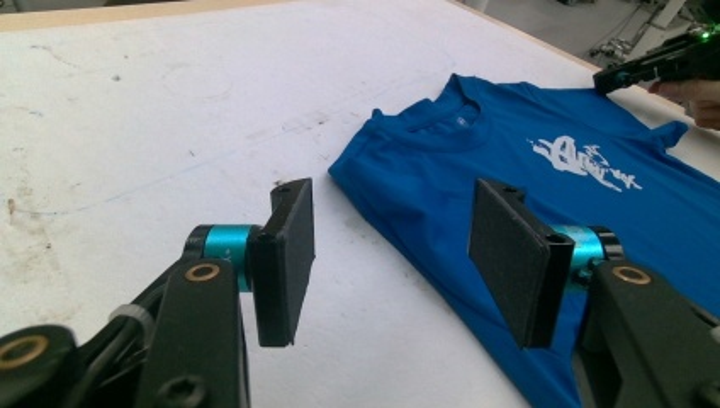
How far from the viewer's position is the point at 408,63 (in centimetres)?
38.9

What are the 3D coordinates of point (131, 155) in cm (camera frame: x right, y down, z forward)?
(-13.4, -2.9, 21.5)

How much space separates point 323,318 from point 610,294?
0.416 feet

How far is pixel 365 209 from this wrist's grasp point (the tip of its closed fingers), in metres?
0.106

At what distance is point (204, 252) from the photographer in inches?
3.16

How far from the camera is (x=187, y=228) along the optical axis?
188mm

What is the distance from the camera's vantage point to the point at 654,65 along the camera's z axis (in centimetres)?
39.8

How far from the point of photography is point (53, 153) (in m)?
0.204

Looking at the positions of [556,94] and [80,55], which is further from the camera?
[556,94]

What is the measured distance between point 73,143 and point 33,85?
0.232ft

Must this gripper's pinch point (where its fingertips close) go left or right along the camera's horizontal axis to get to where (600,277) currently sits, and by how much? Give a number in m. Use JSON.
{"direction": "right", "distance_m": 0.035}

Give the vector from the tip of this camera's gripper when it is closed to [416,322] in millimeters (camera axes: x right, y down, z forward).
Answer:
(17, 55, 66)

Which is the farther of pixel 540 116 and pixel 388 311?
pixel 540 116

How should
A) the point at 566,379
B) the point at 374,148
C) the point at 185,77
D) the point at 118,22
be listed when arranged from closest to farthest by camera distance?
the point at 566,379
the point at 374,148
the point at 185,77
the point at 118,22

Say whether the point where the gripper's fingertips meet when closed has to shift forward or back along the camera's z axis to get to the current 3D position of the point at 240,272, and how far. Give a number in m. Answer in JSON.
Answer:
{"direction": "back", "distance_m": 0.032}

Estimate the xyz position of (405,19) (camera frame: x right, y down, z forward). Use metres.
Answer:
(0.060, -0.246, 0.490)

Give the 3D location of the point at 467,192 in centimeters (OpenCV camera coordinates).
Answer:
(7.4, -0.8, 25.3)

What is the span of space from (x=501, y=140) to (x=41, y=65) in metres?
0.352

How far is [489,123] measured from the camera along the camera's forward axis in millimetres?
324

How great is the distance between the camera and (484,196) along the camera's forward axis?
10.3 cm

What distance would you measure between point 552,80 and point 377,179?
1.139 ft

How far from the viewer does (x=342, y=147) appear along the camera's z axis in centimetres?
26.4

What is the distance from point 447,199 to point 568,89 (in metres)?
0.282

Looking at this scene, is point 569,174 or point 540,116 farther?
point 540,116

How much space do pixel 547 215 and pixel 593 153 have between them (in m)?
0.125

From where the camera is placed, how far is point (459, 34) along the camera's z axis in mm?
492

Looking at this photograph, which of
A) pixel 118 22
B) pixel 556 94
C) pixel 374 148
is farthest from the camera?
pixel 556 94
